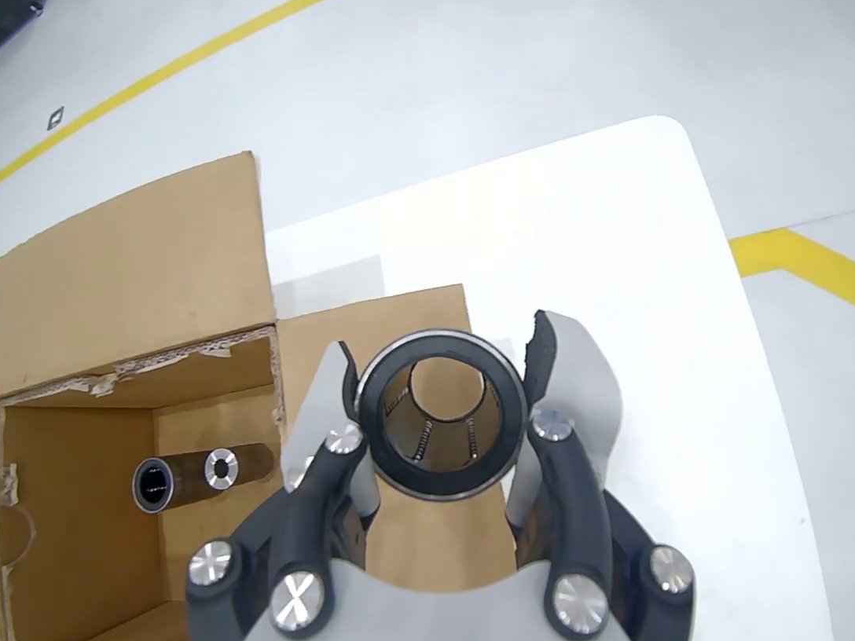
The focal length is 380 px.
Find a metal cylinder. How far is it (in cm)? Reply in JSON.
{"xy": [173, 481], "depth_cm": 33.3}
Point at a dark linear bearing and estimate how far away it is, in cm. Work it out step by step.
Pixel: (466, 349)
Opposite edges: (414, 333), (475, 494)
Apparent size = sqrt((475 - 414)^2 + (494 - 333)^2) = 172 px
Actual size ≈ 5.0 cm
Distance = focal length * actual size / apparent size = 380 * 5.0 / 172 = 11.0 cm
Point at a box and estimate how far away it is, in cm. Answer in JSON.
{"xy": [134, 334], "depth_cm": 25.5}
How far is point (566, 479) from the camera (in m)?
0.071
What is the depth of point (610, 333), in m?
0.339
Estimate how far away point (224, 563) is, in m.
0.068
